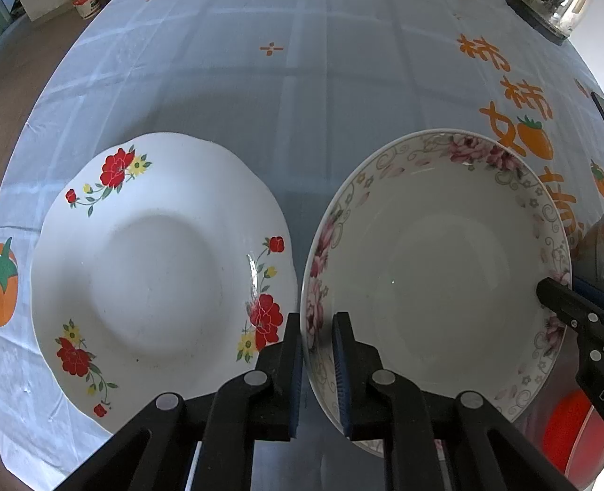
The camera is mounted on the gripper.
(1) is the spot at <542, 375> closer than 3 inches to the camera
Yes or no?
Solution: No.
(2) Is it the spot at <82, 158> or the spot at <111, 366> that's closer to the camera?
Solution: The spot at <111, 366>.
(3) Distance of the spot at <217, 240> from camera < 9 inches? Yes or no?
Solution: Yes.
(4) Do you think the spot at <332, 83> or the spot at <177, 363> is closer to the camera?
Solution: The spot at <177, 363>.
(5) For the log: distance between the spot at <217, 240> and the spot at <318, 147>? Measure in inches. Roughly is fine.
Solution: Approx. 4 inches.
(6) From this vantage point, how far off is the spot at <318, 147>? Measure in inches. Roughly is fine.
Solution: Approx. 7 inches.
